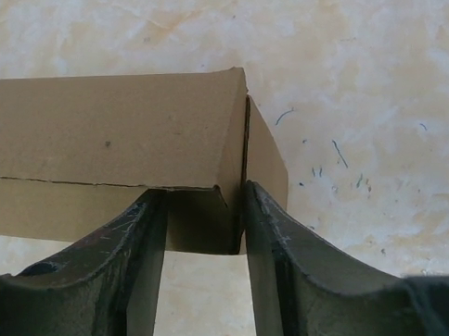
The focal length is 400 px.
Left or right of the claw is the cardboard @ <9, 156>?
left
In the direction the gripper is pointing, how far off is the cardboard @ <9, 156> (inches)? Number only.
0.4
